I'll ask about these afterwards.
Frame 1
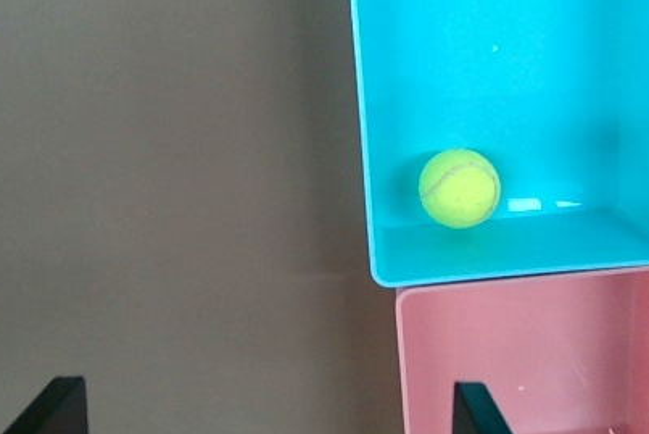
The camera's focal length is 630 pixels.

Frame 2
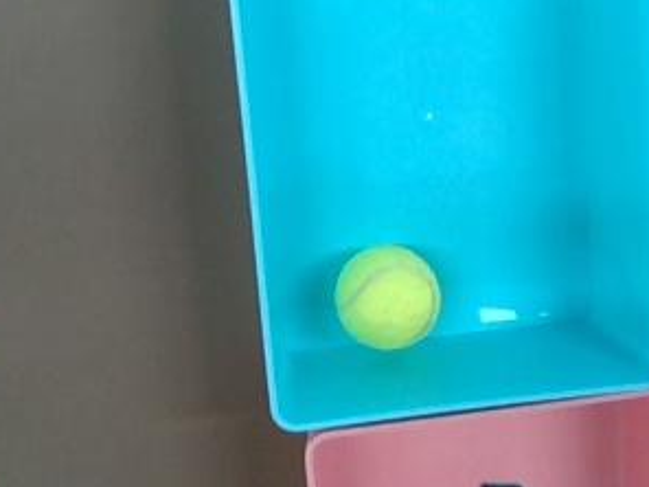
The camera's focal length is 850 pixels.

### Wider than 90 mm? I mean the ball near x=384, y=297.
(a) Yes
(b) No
b

